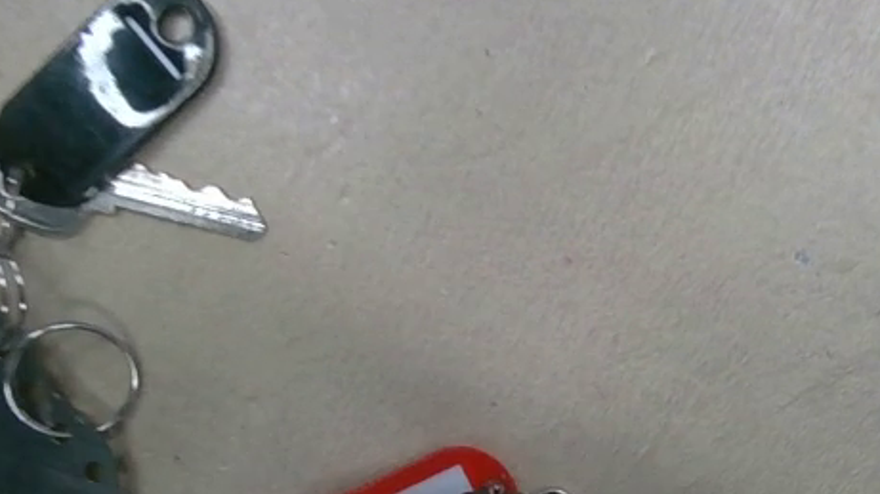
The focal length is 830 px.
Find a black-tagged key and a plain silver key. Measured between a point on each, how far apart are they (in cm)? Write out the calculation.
Black-tagged key: pixel (134, 63), depth ≈ 14.9 cm
Plain silver key: pixel (144, 191), depth ≈ 15.4 cm
Offset across the image ≈ 2.2 cm
Depth offset = 15.4 − 14.9 = 0.5 cm
Distance = √(offset across the image² + depth offset²) = √(2.2² + 0.5²) = 2.3 cm
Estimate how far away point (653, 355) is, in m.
0.153
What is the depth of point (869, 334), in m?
0.150
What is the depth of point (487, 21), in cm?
14.7
